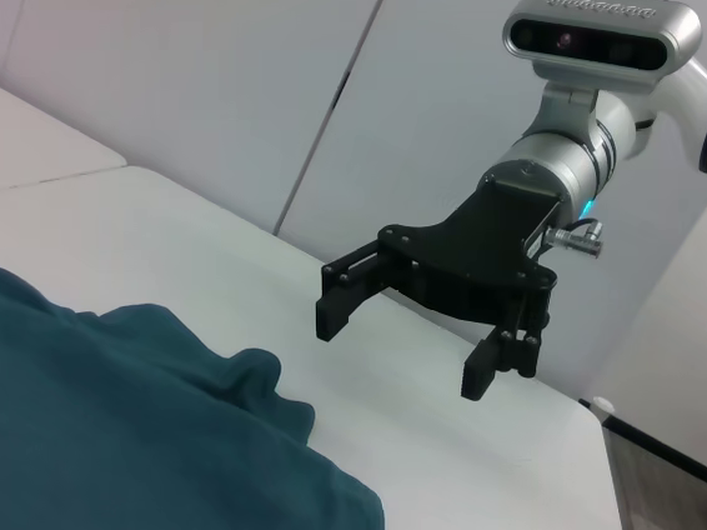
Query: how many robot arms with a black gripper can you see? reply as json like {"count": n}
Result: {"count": 1}
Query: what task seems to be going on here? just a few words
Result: robot handling cloth on a table
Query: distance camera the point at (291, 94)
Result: ~82.3 centimetres
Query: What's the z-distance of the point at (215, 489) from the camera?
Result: ~40.6 centimetres
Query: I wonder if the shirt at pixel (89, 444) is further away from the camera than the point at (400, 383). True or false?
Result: false
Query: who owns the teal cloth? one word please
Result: unknown
